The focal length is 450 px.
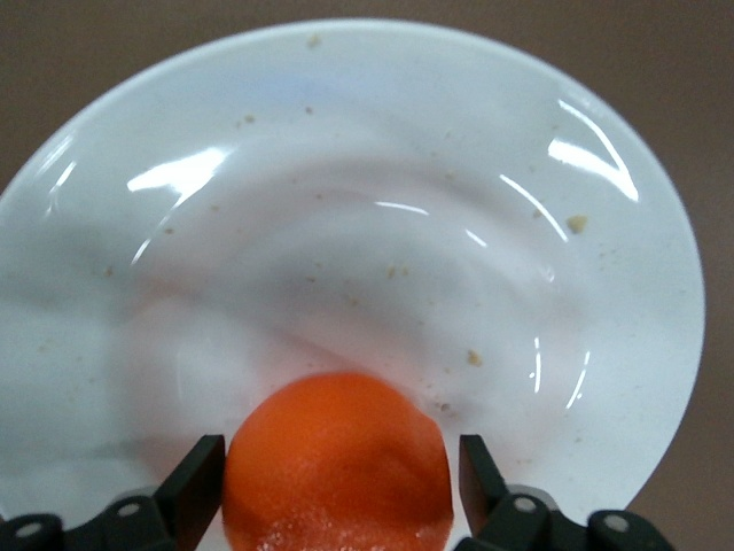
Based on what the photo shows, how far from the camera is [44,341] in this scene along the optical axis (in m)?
0.132

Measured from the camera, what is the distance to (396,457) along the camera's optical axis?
0.124 metres

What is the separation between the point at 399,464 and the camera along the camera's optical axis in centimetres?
12.3

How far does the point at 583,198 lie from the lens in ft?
0.446

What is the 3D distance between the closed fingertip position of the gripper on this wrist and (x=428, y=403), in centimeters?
3.6

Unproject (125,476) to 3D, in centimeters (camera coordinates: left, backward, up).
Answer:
(8.7, -15.6, -7.0)

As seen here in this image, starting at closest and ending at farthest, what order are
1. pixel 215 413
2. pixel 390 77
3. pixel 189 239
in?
pixel 390 77 < pixel 189 239 < pixel 215 413

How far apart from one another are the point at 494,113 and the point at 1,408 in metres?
0.166

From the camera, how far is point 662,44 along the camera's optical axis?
137mm

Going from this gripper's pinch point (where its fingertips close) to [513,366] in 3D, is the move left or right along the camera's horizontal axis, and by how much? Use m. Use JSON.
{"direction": "right", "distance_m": 0.063}

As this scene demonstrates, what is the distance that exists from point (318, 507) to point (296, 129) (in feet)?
0.334

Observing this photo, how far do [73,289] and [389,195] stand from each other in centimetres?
10.0

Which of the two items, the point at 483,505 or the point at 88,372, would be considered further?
the point at 88,372

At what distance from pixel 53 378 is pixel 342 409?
0.090m

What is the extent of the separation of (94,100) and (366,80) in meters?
0.076

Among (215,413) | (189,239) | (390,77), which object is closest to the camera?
(390,77)

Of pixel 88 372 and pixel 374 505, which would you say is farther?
pixel 88 372

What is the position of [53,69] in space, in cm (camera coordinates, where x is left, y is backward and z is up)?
(8.6, -11.9, 5.7)

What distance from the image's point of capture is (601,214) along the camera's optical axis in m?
0.138

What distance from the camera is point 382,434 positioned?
0.126 meters

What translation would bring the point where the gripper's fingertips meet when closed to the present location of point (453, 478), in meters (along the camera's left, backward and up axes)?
(-0.042, -0.007, -0.014)

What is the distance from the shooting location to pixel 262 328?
0.497 feet

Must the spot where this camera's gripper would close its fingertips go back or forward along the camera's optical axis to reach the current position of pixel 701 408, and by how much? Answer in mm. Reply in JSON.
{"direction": "forward", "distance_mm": 36}

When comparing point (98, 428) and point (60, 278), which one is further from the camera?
point (98, 428)

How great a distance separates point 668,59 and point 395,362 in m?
0.132

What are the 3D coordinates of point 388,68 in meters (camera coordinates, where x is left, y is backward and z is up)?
(-0.005, -0.114, 0.054)

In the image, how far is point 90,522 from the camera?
10.8 cm
